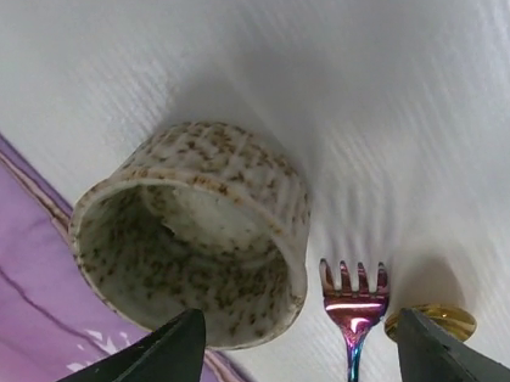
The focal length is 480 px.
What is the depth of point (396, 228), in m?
0.168
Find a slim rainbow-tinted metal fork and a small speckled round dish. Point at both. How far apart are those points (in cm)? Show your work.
Slim rainbow-tinted metal fork: at (356, 310), depth: about 19.4 cm
Small speckled round dish: at (196, 223), depth: about 17.5 cm
Gap in the image plane: about 6.9 cm
Depth gap = 19.4 - 17.5 = 1.9 cm
Straight-line distance = sqrt(gap in the image plane^2 + depth gap^2) = sqrt(6.9^2 + 1.9^2) = 7.2 cm
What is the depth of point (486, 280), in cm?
17.9
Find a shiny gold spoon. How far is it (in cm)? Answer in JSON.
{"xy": [455, 320], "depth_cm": 17.3}
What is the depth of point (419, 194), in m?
0.158
